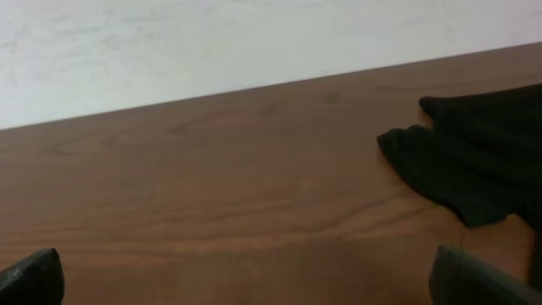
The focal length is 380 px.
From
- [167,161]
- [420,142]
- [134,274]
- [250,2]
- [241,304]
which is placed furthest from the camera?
[250,2]

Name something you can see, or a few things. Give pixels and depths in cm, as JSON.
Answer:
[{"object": "white wall", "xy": [223, 4], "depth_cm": 54.2}]

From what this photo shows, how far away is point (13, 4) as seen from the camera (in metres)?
0.522

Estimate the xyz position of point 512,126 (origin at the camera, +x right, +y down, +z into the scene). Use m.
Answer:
(0.239, -0.026, 0.387)

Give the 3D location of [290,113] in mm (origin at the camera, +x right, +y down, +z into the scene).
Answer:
(25, -54, 519)

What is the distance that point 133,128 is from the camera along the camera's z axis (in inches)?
21.83

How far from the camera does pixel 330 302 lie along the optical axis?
27.2cm

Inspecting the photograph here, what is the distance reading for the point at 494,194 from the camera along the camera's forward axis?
322 mm

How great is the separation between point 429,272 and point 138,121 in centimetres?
45.3

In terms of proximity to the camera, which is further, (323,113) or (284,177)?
(323,113)

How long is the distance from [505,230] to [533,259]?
0.032 meters

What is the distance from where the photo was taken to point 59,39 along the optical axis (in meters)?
0.554

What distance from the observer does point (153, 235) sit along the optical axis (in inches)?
14.00

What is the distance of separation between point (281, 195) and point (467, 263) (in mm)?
293

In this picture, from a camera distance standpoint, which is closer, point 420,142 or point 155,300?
point 155,300

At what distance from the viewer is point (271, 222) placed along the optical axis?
34.9cm

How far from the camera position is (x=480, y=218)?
310 mm

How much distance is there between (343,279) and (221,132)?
0.279m
